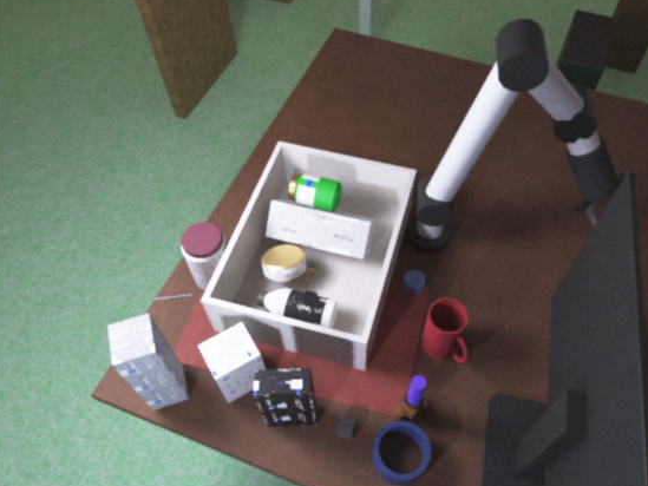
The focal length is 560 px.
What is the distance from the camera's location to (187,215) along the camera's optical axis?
7.070 ft

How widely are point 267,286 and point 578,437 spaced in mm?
645

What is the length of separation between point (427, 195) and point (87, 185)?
163.5cm

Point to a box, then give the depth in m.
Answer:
(148, 361), 0.872 m

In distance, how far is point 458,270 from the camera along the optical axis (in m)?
1.155

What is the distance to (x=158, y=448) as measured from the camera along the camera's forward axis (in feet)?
5.492

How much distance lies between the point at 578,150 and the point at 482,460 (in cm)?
56.9

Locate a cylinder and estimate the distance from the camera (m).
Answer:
(414, 282), 1.110 m

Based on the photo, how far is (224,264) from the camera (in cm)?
104.4

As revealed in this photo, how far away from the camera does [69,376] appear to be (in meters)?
1.813

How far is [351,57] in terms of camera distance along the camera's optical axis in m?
1.552

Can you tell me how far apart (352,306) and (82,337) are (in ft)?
3.806

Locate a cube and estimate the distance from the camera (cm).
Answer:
(346, 427), 95.9 cm

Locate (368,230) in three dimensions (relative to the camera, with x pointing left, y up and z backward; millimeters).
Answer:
(-89, 24, -1105)

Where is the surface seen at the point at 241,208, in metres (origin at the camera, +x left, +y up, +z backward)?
(0.183, 0.078, -1.270)

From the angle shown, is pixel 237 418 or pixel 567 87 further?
pixel 237 418

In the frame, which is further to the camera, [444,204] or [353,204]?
[353,204]

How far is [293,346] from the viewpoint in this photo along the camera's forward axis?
104.6 cm

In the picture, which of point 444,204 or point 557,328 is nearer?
point 557,328

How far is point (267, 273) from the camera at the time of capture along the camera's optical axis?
109.5cm
